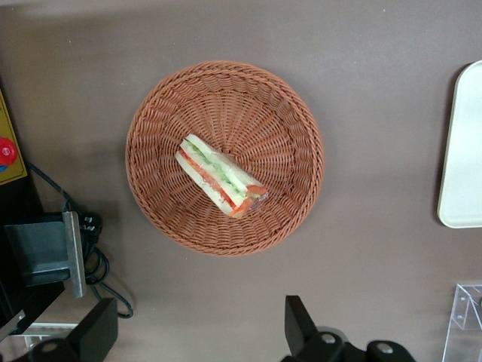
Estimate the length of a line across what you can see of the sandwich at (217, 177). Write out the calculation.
Real span ≈ 6.0 cm
Edge pixels: (205, 193), (231, 160)
Apparent span = sqrt((231 - 205)^2 + (193 - 160)^2) = 42 px
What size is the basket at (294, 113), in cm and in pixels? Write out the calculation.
Real span ≈ 29.6 cm
Edge pixels: (125, 158), (324, 158)
Apparent span = 324 - 125 = 199 px
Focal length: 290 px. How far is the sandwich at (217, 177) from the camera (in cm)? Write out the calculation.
Depth = focal length * real span / apparent span = 290 * 6.0 / 42 = 41.4 cm
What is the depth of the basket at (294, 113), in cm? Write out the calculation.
Depth = focal length * real span / apparent span = 290 * 29.6 / 199 = 43.1 cm
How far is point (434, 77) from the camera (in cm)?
44.0
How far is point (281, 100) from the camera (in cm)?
41.7
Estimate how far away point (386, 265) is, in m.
0.535
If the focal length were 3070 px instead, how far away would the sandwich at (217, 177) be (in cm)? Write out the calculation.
Depth = focal length * real span / apparent span = 3070 * 6.0 / 42 = 438.6 cm
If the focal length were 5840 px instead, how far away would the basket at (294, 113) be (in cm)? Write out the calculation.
Depth = focal length * real span / apparent span = 5840 * 29.6 / 199 = 868.7 cm
